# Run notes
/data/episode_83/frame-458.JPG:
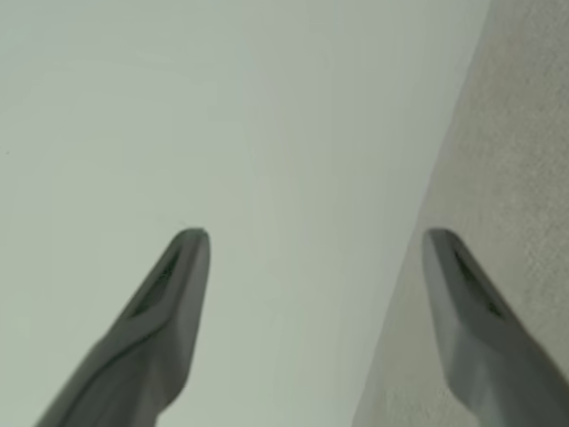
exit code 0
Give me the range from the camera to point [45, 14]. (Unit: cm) 58.1 centimetres
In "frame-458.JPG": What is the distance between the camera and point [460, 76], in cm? 59.9 centimetres
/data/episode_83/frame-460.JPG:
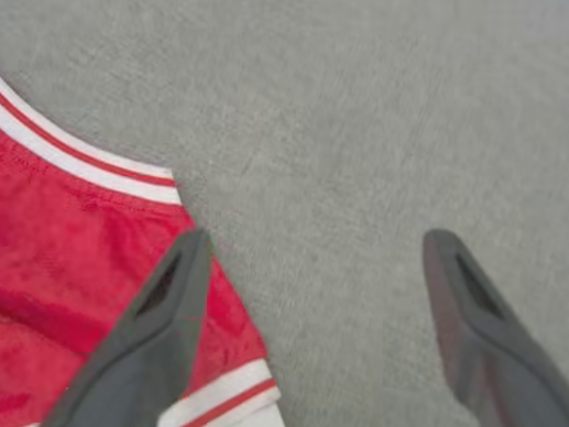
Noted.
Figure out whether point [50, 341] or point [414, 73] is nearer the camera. point [50, 341]
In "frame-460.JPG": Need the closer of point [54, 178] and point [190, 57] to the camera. point [54, 178]
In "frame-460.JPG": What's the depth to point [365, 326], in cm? 23.5 centimetres
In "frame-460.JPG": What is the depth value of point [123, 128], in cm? 24.9 centimetres
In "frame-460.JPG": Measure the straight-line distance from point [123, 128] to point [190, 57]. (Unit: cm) 5.1 centimetres
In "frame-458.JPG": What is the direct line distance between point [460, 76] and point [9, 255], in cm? 64.9 centimetres
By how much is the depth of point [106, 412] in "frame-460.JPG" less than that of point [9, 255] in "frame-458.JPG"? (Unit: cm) 69.7 centimetres
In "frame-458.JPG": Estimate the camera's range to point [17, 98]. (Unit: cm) 63.5 centimetres
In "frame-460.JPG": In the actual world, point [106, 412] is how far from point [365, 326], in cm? 17.5 centimetres
